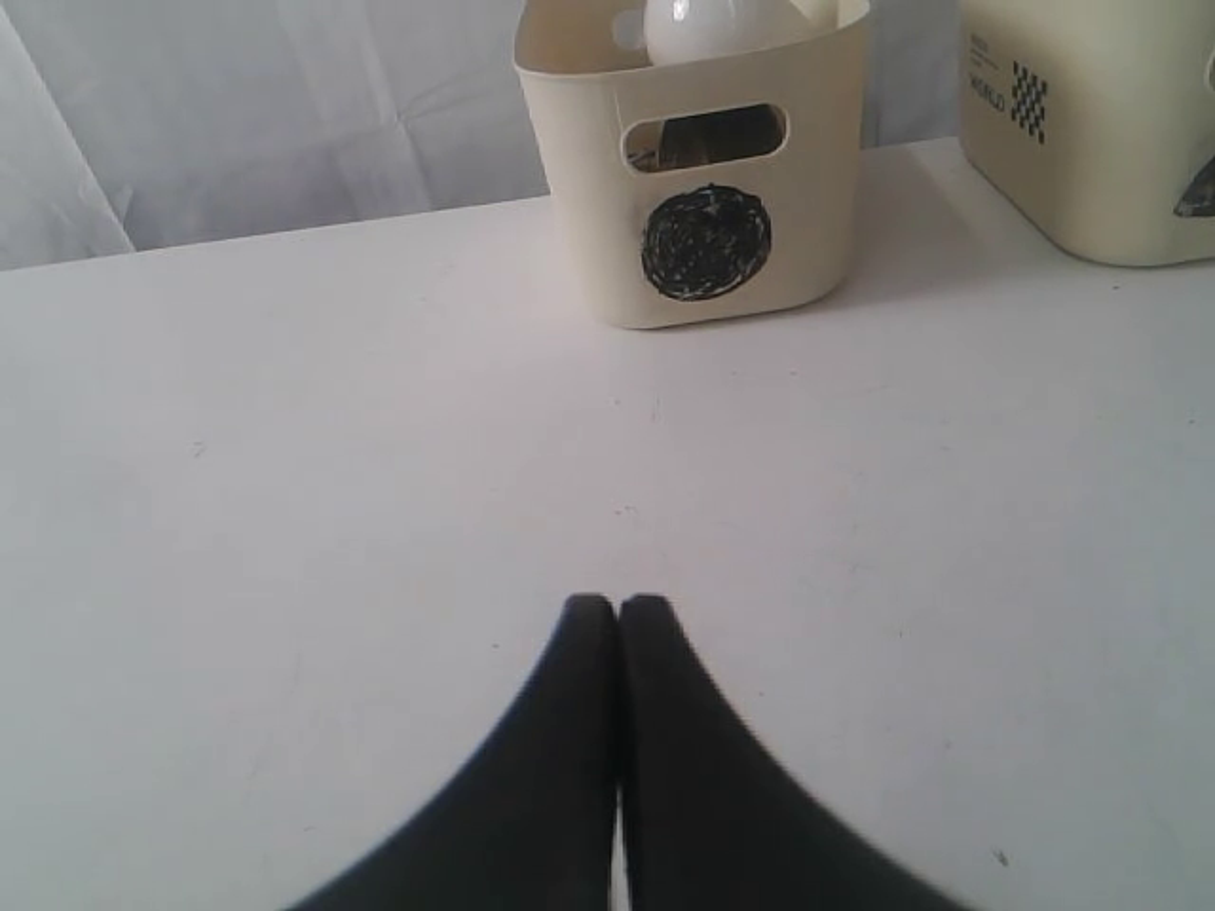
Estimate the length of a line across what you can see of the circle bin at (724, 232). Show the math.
Physical size ≈ 15.8 cm
Edge pixels: (545, 164), (859, 164)
Apparent size = 859 − 545 = 314 px
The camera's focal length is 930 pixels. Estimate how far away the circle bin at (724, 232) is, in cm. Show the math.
Distance = focal length × physical size / apparent size = 930 × 15.8 / 314 = 46.8 cm
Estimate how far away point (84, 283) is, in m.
0.701
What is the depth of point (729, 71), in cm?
41.7
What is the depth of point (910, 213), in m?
0.590
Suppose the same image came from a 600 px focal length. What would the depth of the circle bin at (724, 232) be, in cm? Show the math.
Distance = focal length × physical size / apparent size = 600 × 15.8 / 314 = 30.2 cm
